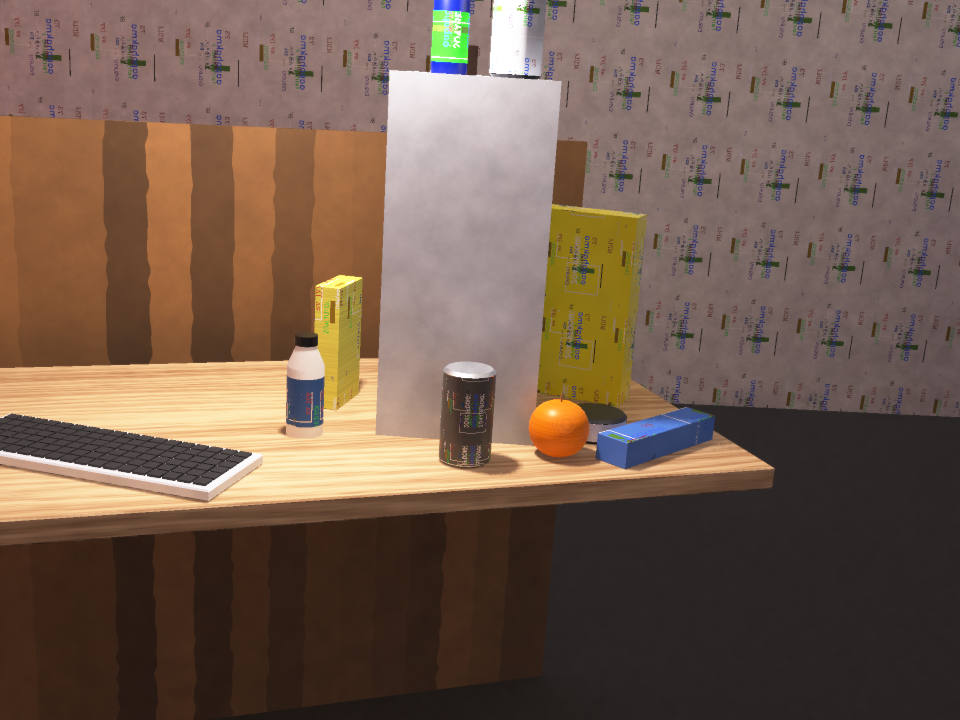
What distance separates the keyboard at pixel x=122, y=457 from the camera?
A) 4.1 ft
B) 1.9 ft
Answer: A
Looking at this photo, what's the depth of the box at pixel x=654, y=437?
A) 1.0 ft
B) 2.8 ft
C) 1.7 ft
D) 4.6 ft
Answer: D
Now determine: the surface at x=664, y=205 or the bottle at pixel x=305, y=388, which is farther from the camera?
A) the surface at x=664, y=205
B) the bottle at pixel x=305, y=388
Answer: A
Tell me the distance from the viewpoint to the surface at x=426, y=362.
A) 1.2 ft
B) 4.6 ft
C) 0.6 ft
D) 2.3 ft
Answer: B
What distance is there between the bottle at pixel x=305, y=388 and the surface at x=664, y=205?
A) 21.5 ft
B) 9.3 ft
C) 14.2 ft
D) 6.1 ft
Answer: B
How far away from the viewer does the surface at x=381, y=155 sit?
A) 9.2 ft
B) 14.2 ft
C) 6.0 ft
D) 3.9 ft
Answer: C
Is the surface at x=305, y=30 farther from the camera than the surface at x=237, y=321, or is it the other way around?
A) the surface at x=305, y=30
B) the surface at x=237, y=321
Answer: A
